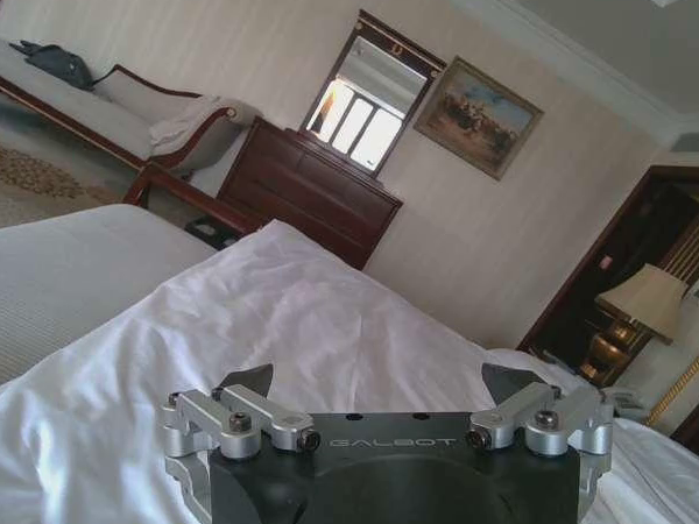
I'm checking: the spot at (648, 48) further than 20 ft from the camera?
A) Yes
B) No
B
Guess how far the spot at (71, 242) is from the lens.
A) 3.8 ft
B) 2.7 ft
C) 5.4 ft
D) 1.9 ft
A
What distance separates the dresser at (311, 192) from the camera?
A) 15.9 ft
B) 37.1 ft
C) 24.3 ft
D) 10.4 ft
D
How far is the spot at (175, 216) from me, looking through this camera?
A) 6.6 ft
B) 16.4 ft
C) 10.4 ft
C
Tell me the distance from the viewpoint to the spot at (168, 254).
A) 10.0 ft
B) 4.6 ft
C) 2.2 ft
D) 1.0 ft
B
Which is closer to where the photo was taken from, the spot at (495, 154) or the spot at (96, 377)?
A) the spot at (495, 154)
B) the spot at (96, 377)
B
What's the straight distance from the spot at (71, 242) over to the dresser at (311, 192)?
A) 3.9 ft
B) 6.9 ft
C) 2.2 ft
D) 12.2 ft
B
